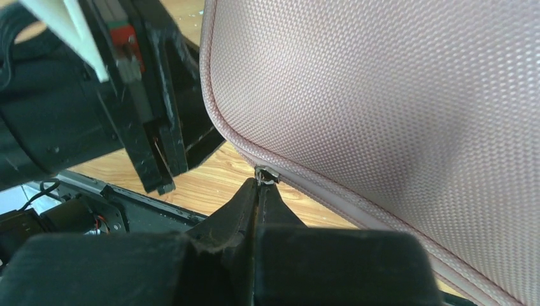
What depth does the camera see the spot at (x=337, y=233) at?

3.4 cm

How far off is the spot at (x=163, y=46) from whoever took this picture?

9.9 cm

Depth reading at the spot at (x=477, y=144)?

8.1 cm

Which is closer: the spot at (x=304, y=92), the spot at (x=260, y=176)?

the spot at (x=304, y=92)

20 cm: is the spot at (x=300, y=96) farther than that from the camera?

no

I'd like the distance from the camera to the spot at (x=32, y=194).

54.5 cm

